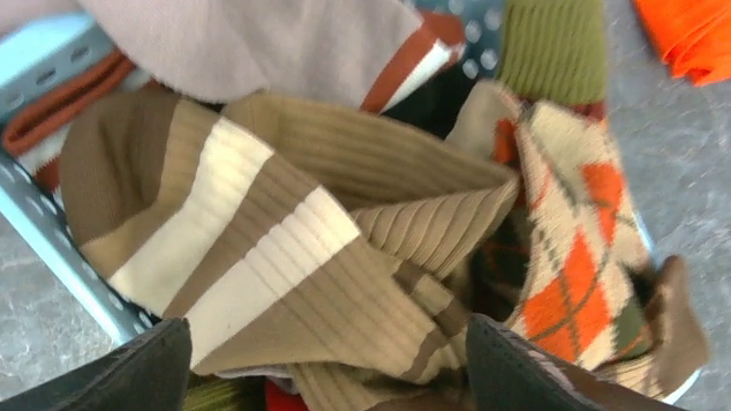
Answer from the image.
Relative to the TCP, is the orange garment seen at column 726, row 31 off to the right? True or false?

true

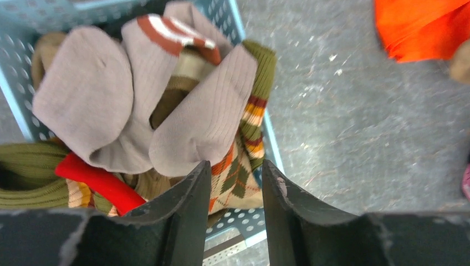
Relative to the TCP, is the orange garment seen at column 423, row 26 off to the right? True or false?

true

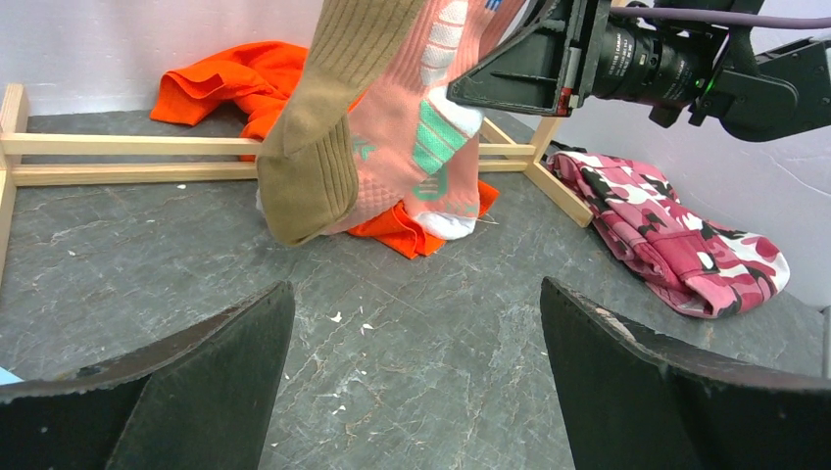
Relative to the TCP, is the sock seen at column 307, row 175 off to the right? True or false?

false

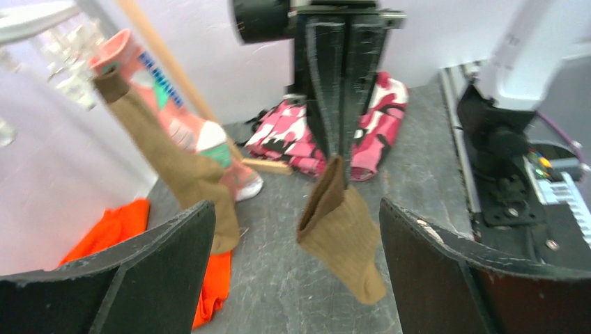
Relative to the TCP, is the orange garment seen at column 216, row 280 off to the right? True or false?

false

